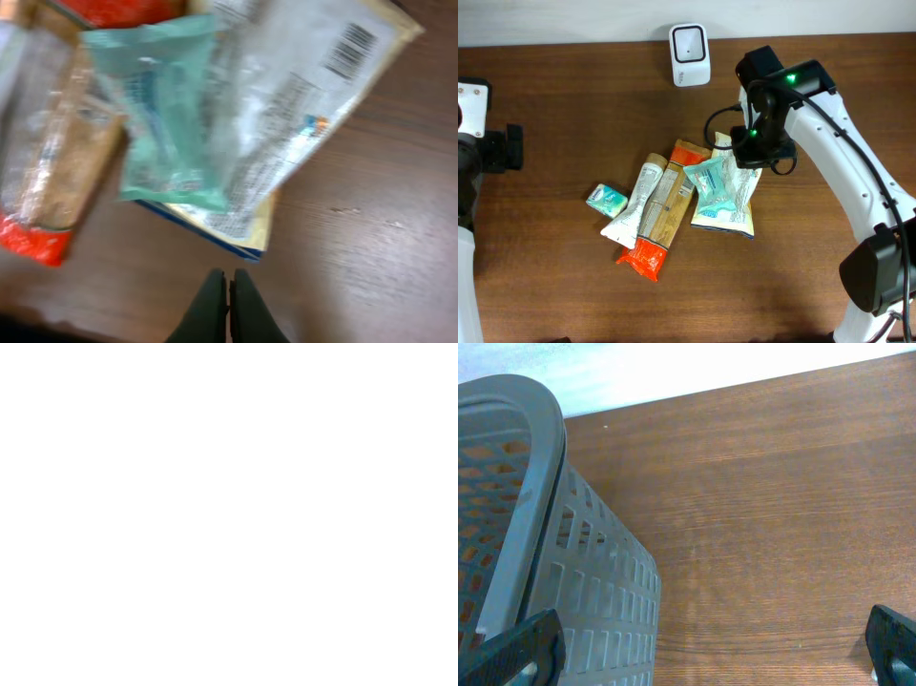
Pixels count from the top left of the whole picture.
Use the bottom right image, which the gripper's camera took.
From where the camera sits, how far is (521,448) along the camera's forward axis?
0.251 m

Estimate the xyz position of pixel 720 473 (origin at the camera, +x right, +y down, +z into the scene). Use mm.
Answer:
(52, -63, 467)

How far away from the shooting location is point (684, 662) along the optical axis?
1.242 ft

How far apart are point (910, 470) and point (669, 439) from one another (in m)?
0.359

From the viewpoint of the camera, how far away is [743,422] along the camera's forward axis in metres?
0.491

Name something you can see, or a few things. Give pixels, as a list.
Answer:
- grey mesh basket (496, 534)

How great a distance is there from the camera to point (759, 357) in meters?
0.480

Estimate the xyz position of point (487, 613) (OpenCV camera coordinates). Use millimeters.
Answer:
(-83, 41, 137)

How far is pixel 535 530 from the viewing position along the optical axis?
15.3 cm

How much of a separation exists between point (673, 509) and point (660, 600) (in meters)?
0.134

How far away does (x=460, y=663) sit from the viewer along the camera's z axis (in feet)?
0.230

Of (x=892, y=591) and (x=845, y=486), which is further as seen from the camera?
(x=845, y=486)

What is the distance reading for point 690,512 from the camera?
0.458 metres

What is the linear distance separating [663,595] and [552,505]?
0.929 ft

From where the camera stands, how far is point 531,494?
0.159 meters

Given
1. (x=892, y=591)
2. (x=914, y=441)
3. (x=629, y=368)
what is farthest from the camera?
(x=629, y=368)

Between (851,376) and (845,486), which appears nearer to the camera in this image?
(845,486)

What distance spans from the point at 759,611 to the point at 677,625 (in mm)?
107
